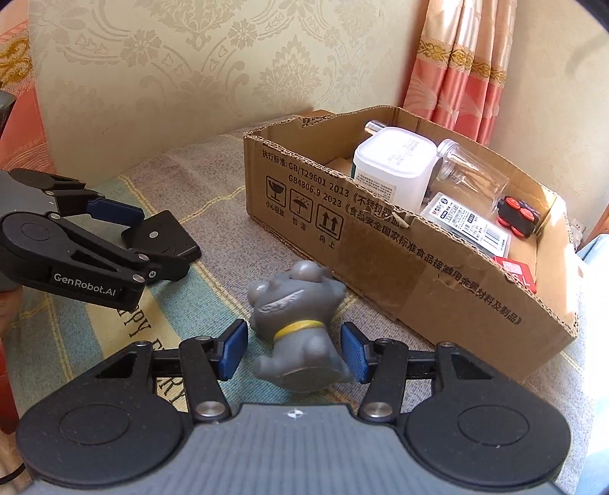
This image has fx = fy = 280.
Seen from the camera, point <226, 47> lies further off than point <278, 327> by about 16.4 cm.
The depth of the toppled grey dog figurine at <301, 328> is 12.5 cm.
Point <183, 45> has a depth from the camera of 25.0 cm.
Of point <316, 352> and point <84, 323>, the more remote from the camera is point <84, 323>.
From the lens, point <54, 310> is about 16.2 cm away.
